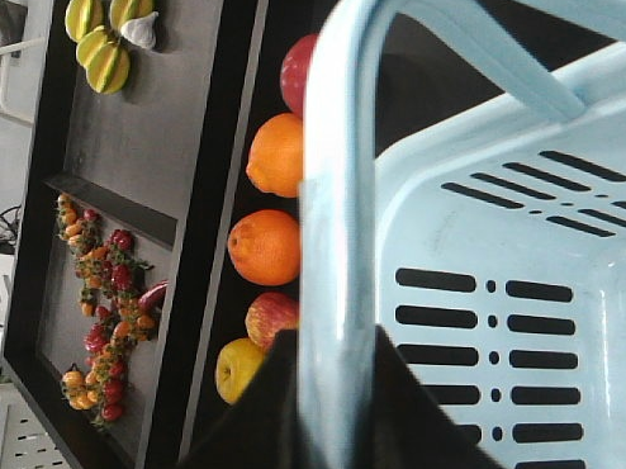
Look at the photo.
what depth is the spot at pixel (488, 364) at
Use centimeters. 29.1 cm
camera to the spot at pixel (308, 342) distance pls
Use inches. 3.7 in
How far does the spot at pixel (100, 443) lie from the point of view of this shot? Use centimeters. 110.8 cm
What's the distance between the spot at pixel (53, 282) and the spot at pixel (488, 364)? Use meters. 1.267 m
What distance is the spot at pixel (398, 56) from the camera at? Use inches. 25.7 in
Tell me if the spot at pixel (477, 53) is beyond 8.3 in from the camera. No
